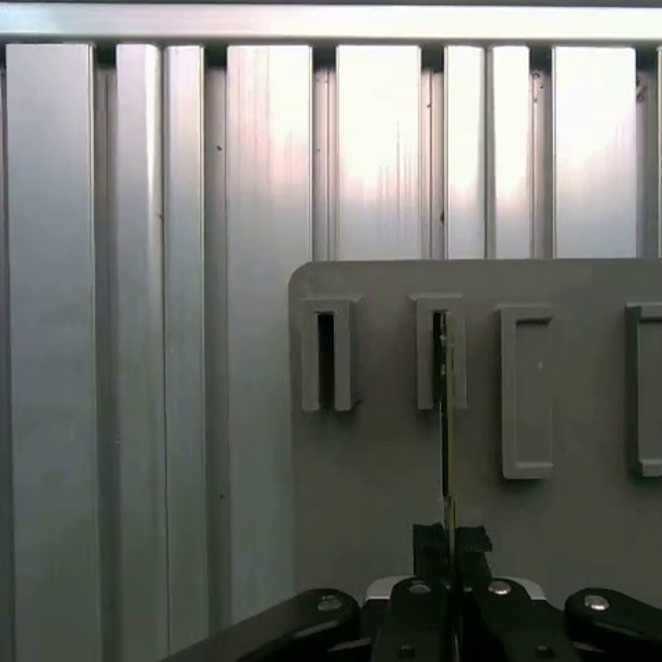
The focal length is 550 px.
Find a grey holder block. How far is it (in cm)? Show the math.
Pixel: (658, 327)
Opposite edges: (659, 304), (659, 476)
Apparent size = 476 - 304 = 172 px
True size: about 5.8 cm
Depth = focal length * true size / apparent size = 550 * 5.8 / 172 = 18.5 cm
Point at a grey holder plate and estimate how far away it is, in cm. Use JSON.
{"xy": [655, 417], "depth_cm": 18.6}
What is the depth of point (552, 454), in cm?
19.4
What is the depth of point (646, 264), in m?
0.195
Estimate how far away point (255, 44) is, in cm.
20.0
